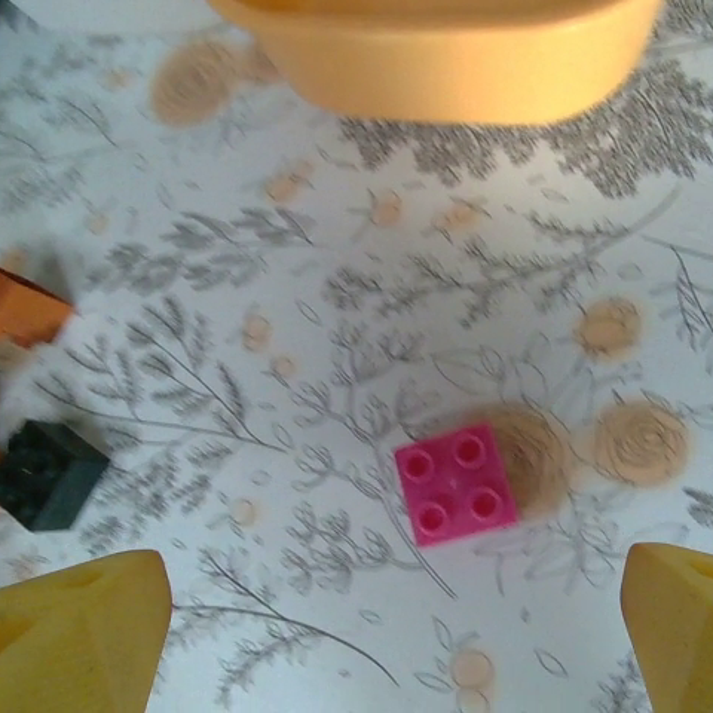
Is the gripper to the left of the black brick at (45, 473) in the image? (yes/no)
no
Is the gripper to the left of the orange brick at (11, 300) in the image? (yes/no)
no
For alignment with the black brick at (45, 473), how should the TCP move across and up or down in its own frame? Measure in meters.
left: 0.125 meters, down: 0.055 meters
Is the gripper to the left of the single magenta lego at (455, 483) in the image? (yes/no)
yes
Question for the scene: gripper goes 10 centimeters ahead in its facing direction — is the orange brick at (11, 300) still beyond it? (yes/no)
yes
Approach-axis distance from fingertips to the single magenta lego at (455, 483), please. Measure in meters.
0.074 meters
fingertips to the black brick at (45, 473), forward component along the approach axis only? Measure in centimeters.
10.2 centimeters
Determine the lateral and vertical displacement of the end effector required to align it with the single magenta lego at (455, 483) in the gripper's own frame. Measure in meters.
right: 0.019 meters, down: 0.038 meters
